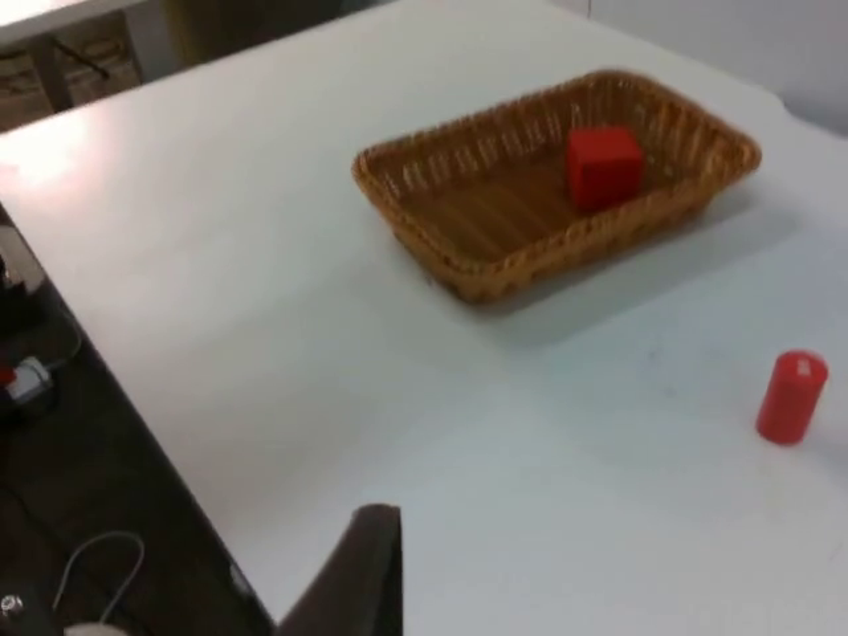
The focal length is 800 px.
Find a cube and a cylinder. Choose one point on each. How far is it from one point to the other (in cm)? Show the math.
Cube: at (604, 166), depth ≈ 64.3 cm
Cylinder: at (791, 395), depth ≈ 47.3 cm
Difference in the image plane ≈ 18.4 cm
Depth difference = 64.3 - 47.3 = 17.0 cm
Straight-line distance = sqrt(difference in the image plane^2 + depth difference^2) = sqrt(18.4^2 + 17.0^2) = 25.1 cm
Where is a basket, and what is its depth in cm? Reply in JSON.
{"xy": [437, 212], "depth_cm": 69.0}
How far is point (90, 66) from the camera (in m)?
2.545
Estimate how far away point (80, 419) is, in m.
1.596
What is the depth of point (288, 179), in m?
0.761
